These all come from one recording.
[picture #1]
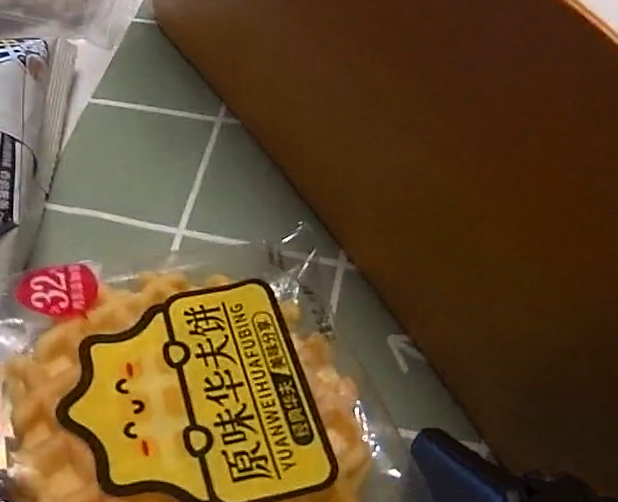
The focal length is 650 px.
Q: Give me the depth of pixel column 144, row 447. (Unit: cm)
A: around 12.1 cm
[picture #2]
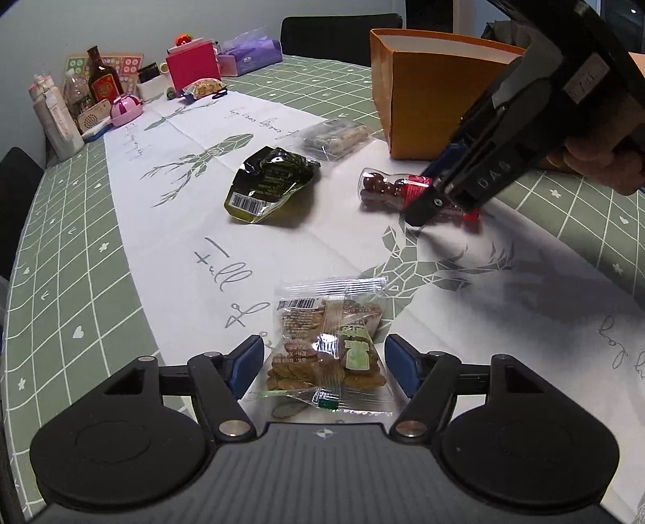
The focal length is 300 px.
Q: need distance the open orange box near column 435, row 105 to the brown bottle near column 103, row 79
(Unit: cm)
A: around 90.7 cm
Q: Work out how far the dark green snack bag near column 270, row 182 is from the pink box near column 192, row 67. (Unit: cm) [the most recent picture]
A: around 57.2 cm
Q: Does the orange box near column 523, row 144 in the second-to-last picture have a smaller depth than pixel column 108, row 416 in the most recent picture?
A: no
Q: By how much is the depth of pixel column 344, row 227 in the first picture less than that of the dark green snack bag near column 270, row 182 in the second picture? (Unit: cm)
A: 6.2 cm
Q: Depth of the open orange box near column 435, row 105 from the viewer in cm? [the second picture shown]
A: around 23.5 cm
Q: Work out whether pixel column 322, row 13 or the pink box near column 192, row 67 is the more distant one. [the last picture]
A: pixel column 322, row 13
